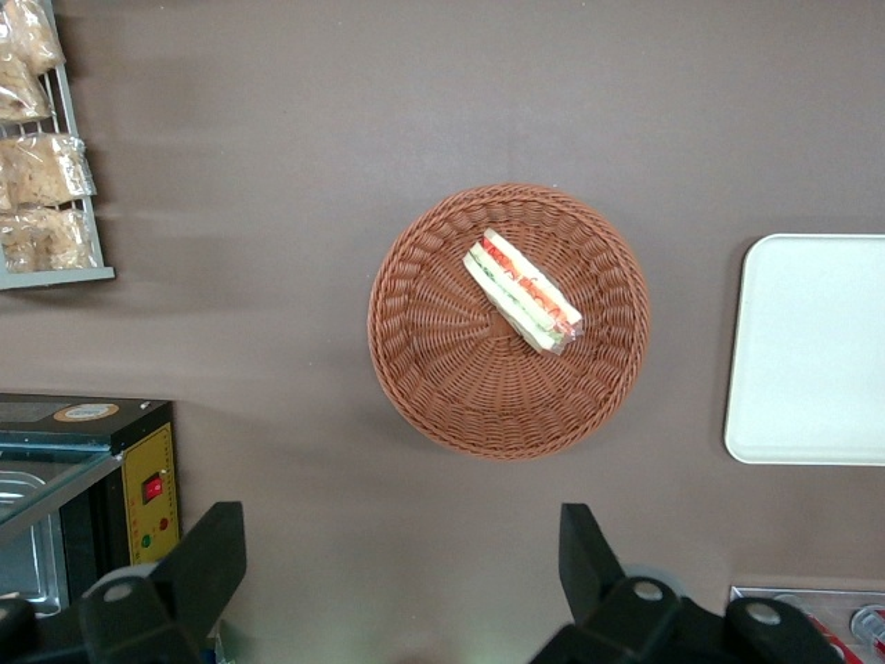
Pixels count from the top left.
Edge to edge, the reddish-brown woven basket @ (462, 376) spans 29 centimeters.
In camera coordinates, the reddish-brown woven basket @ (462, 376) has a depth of 62 centimeters.
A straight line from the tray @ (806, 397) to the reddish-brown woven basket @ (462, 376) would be 40 centimeters long.
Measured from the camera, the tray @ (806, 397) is 62 centimeters away.
